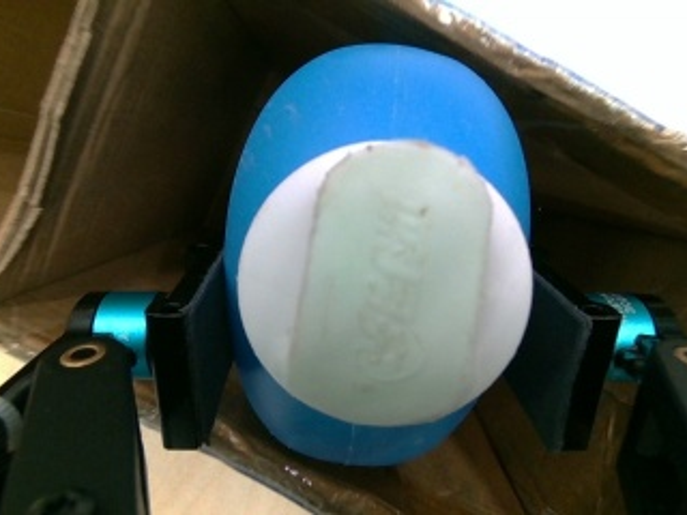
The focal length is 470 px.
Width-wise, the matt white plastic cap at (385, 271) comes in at 41mm.
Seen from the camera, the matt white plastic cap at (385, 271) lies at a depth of 64mm.
